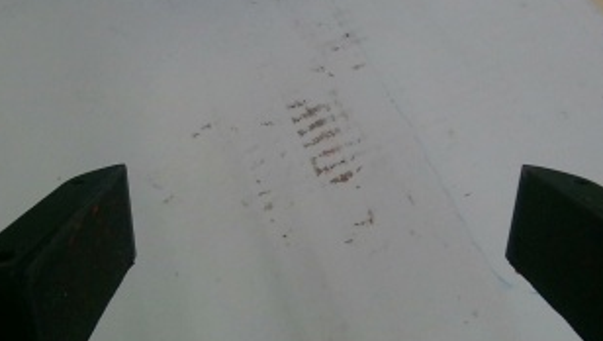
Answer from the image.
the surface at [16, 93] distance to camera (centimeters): 31.5
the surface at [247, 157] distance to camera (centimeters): 30.0
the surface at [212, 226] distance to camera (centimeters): 28.0
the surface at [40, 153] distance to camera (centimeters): 29.6
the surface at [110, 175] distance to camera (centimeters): 8.7
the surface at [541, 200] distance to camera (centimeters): 8.9
